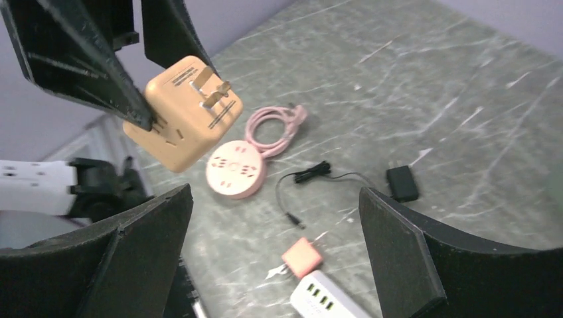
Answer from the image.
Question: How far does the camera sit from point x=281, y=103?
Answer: about 0.580 metres

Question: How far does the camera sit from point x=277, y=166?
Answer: about 0.515 metres

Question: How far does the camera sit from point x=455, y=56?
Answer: about 0.533 metres

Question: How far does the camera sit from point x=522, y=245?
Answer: about 0.370 metres

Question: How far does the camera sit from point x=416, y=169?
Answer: about 0.451 metres

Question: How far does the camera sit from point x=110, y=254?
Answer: about 0.082 metres

